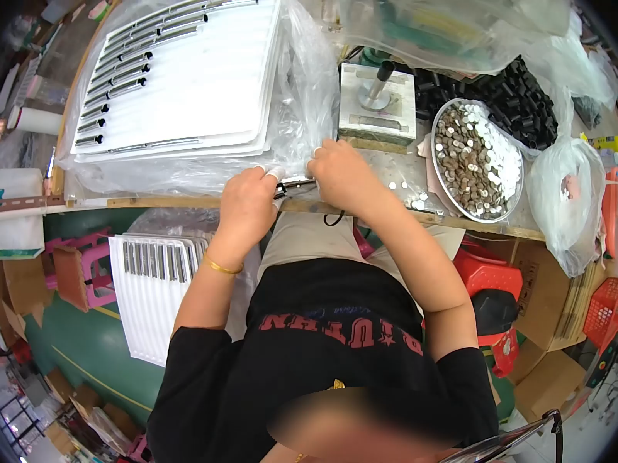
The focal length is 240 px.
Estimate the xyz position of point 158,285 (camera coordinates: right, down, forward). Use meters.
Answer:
(-0.403, 0.142, 0.537)

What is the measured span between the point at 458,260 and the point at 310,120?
56.0cm

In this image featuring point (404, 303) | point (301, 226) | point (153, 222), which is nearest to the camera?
point (404, 303)

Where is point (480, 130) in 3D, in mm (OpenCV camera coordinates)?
(307, -185, 318)

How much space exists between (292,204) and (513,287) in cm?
73.4

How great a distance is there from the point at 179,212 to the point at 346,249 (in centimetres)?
51.4

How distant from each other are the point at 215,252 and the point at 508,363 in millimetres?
1691

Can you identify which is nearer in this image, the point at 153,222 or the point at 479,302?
the point at 479,302

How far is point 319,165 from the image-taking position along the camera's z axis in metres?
0.296

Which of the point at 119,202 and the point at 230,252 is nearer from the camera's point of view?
the point at 230,252

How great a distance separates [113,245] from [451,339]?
0.834 m

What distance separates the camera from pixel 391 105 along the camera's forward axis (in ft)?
1.054

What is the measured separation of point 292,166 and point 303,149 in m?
0.036

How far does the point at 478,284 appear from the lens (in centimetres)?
55.8

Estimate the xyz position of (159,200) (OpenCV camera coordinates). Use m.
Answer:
(-0.276, -0.061, 0.376)

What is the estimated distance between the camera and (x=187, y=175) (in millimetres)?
340

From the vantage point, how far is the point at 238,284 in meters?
0.725

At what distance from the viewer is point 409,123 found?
0.322 metres

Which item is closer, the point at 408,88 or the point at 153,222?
the point at 408,88

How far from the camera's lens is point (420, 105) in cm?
35.0

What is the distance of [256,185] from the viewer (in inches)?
11.14

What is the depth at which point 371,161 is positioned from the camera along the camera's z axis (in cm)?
37.9

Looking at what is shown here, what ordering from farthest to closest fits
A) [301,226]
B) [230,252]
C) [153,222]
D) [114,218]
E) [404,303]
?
1. [114,218]
2. [153,222]
3. [301,226]
4. [404,303]
5. [230,252]
